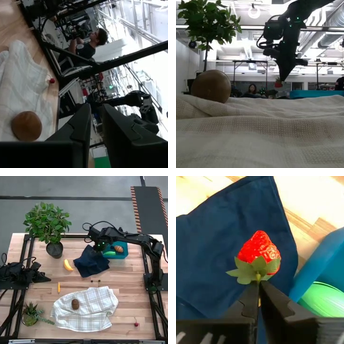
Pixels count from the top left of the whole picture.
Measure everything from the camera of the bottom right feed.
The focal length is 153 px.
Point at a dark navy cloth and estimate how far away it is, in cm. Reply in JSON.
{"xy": [200, 250], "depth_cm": 18.3}
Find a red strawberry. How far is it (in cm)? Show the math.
Pixel: (258, 250)
Edges: (237, 281), (274, 244)
Apparent size = √((274 − 237)² + (281 − 244)²) = 52 px
True size ≈ 3.9 cm
Distance = focal length × true size ÷ apparent size = 153 × 3.9 ÷ 52 = 11.5 cm
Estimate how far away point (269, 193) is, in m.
0.190
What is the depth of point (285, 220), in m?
0.194
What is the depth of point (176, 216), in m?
0.189
